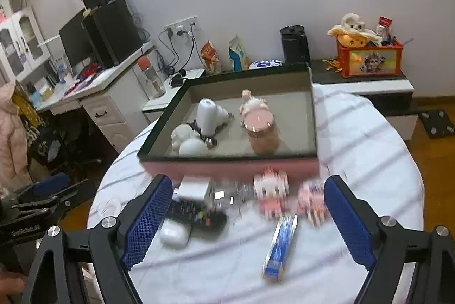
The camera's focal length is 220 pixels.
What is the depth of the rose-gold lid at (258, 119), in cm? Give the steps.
True size ≈ 4.4 cm
Edges: (244, 121), (273, 119)
Size in the image = √((273 − 244)² + (121 − 119)²) = 29 px
Depth = focal length × true size ÷ size in the image = 220 × 4.4 ÷ 29 = 33.4 cm
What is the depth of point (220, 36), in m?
1.211
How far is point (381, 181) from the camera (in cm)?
23.7
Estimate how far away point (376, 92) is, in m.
0.847
